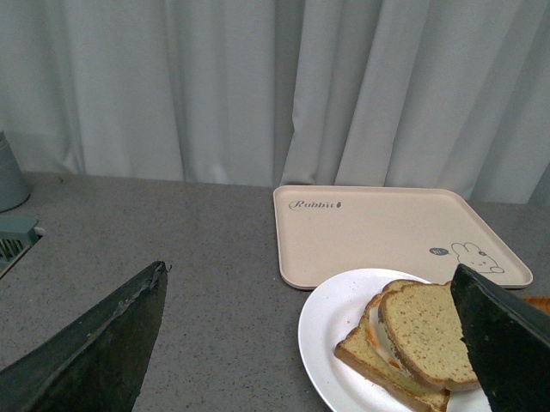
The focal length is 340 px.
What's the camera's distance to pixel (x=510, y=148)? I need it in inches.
25.6 inches

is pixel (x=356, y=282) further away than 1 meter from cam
no

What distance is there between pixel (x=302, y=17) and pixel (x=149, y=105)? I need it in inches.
11.8 inches

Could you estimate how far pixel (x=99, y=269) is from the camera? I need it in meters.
0.473 meters

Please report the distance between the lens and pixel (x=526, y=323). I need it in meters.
0.072 meters

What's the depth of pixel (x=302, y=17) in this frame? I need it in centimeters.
53.0 centimeters

